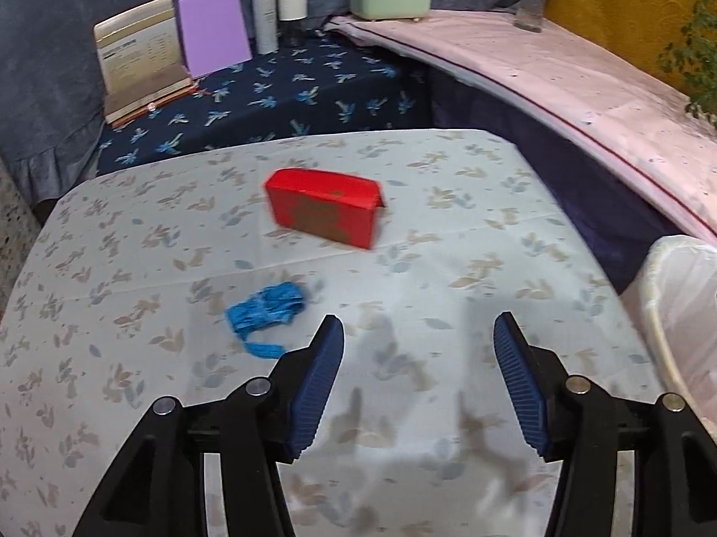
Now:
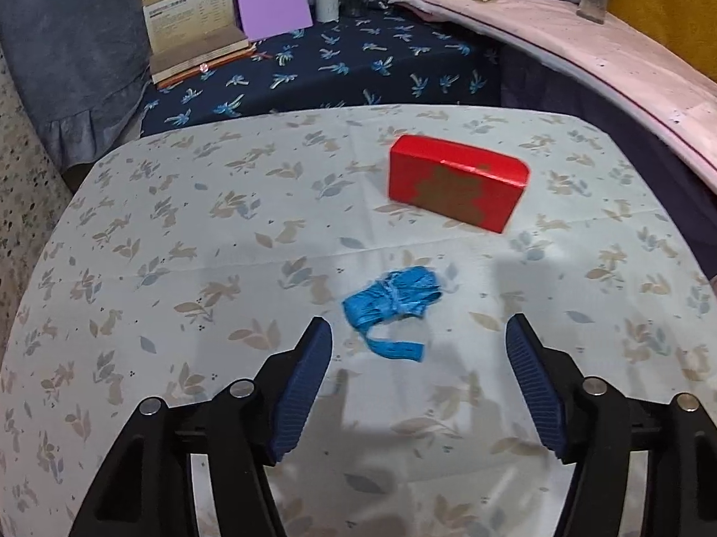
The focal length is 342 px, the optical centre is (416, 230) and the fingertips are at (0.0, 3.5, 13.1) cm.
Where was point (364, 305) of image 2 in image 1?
[239, 314]
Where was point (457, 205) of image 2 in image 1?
[329, 227]
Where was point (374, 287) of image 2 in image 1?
[250, 299]
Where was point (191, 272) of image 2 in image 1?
[126, 293]
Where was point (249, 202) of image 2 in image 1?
[171, 234]
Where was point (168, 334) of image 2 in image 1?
[109, 343]
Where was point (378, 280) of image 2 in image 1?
[255, 294]
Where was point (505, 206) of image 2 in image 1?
[364, 226]
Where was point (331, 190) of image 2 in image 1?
[233, 220]
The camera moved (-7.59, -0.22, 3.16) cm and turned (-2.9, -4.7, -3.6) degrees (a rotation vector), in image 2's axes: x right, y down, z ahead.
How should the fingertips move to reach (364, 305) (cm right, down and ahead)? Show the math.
In image 1: (239, 314)
Lens distortion: too large to triangulate
Estimated depth ≈ 18.1 cm
Right of the camera = (x - centre x) × depth / focal length = (364 - 416) × 18.1 / 342 = -2.8 cm
Down from the camera = (y - centre y) × depth / focal length = (305 - 230) × 18.1 / 342 = 4.0 cm
Offset = (right, down, depth) - fingertips = (-2.8, 4.0, 18.1) - (0.0, 3.5, 13.1) = (-2.8, 0.5, 5.0) cm
Between the fingers? no
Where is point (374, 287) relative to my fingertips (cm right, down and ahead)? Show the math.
In image 1: (250, 299)
Lens distortion: too large to triangulate
Estimated depth ≈ 19.2 cm
Right of the camera = (x - centre x) × depth / focal length = (374 - 416) × 19.2 / 342 = -2.4 cm
Down from the camera = (y - centre y) × depth / focal length = (287 - 230) × 19.2 / 342 = 3.2 cm
Offset = (right, down, depth) - fingertips = (-2.4, 3.2, 19.2) - (0.0, 3.5, 13.1) = (-2.4, -0.3, 6.1) cm
Between the fingers? no
